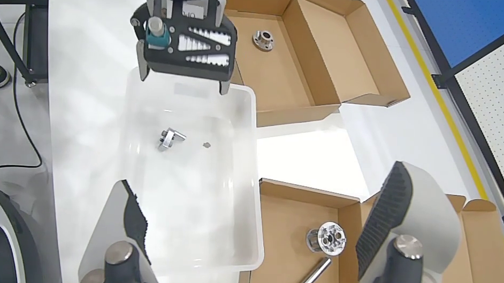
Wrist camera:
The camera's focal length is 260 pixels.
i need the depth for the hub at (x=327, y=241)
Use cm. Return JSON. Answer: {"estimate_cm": 45}
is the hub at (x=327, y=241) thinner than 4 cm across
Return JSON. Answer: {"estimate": false}
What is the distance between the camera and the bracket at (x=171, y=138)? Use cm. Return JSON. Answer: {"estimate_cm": 45}
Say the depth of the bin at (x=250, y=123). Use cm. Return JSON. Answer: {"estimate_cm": 43}
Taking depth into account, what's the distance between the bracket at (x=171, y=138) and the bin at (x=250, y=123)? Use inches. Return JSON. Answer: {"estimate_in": 6}
